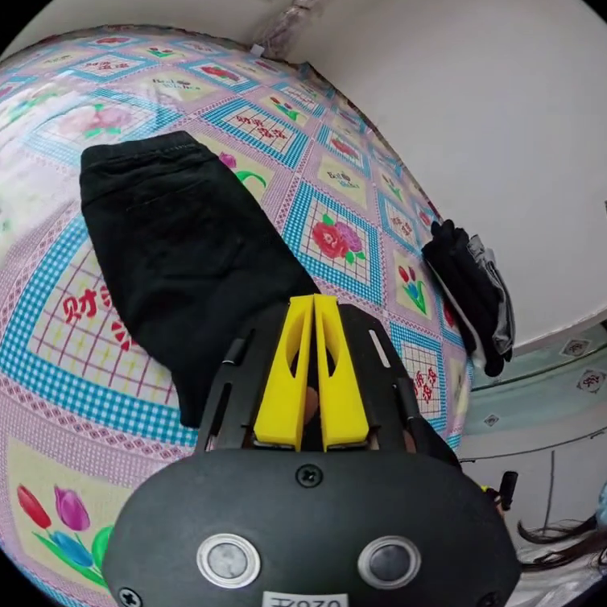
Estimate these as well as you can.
Quick one: depth of the surface at column 402, row 461? A rough figure will do.
0.05 m

Quick one: depth of the surface at column 437, row 477? A rough figure will do.
0.04 m

Quick one: depth of the surface at column 442, row 487? A rough figure will do.
0.04 m

Quick one: depth of the surface at column 296, row 499? A rough figure will do.
0.04 m

